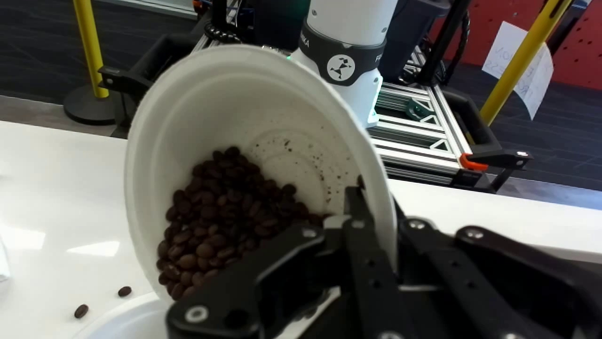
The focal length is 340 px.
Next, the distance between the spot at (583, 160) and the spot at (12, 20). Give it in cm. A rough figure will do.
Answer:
Around 397 centimetres
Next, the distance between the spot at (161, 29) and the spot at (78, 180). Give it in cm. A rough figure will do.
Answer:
Around 263 centimetres
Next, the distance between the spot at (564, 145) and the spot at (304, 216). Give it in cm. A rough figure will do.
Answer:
Around 297 centimetres
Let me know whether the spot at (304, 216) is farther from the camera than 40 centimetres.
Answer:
No
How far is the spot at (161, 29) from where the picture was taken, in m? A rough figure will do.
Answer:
Around 2.62 metres
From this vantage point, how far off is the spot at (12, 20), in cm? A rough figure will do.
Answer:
Around 229 centimetres
